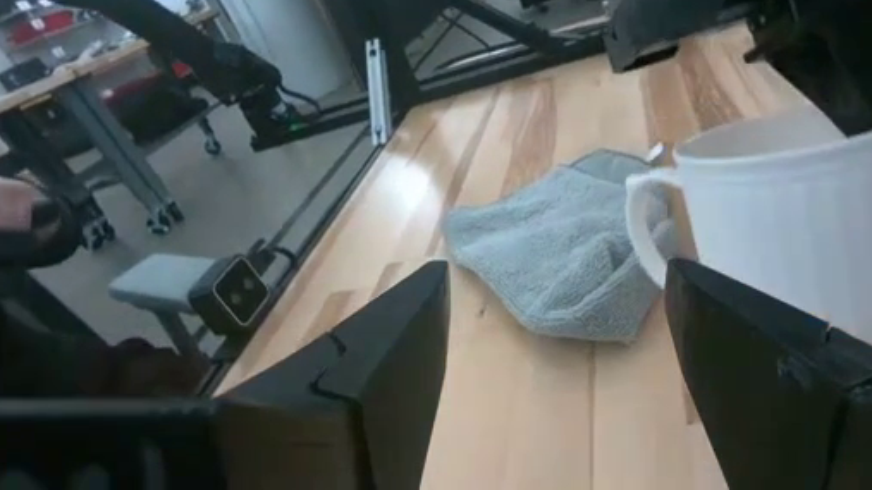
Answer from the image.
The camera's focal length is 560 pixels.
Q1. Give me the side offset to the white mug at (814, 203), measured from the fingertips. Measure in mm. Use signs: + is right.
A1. 85

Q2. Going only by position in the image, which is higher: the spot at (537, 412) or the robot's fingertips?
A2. the robot's fingertips

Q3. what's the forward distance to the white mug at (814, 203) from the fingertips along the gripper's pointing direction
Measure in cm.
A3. 6.3

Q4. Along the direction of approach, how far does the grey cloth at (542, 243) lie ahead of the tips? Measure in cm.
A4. 24.1

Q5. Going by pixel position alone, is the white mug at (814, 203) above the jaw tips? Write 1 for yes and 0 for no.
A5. 1

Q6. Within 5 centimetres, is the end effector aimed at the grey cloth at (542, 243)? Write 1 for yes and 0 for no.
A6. 0

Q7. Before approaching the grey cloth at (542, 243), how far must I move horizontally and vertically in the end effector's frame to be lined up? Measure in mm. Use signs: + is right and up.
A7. 14, -112

